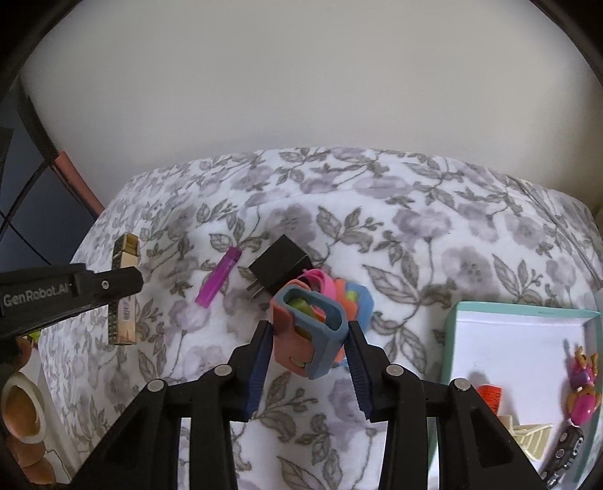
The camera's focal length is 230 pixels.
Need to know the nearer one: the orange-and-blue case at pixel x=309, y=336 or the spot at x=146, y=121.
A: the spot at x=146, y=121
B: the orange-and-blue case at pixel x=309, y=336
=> B
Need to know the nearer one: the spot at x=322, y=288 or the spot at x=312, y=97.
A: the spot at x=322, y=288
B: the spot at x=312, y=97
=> A
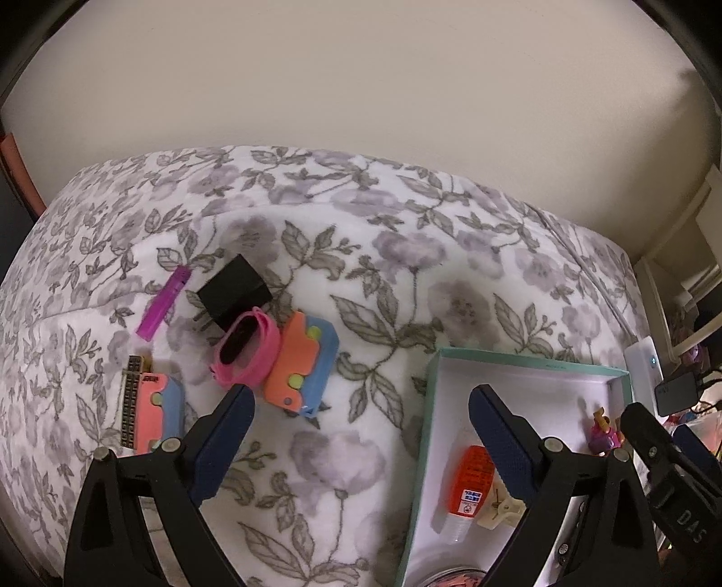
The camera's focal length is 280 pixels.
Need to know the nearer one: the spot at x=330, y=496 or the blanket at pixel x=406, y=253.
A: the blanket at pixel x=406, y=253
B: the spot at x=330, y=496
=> B
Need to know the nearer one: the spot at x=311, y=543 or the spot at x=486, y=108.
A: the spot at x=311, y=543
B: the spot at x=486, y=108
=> A
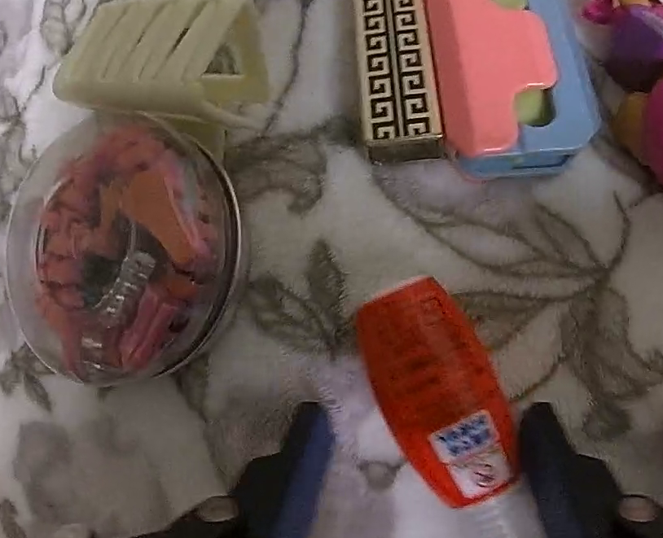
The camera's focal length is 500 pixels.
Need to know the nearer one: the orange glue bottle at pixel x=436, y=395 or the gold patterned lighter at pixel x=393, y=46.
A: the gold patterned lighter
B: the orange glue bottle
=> B
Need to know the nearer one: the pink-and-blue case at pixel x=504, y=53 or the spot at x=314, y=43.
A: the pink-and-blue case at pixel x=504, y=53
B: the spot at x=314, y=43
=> A
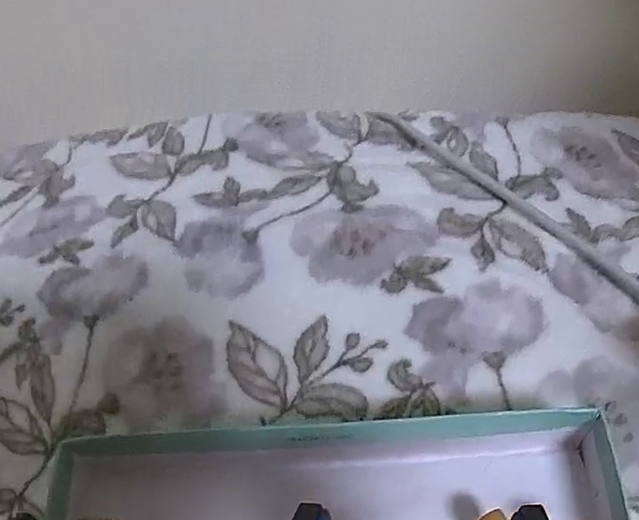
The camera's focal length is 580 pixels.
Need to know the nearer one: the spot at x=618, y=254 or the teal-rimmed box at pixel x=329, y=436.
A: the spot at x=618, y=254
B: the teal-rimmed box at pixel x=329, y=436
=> B
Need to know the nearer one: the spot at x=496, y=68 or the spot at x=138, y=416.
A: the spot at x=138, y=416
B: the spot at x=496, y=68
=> A
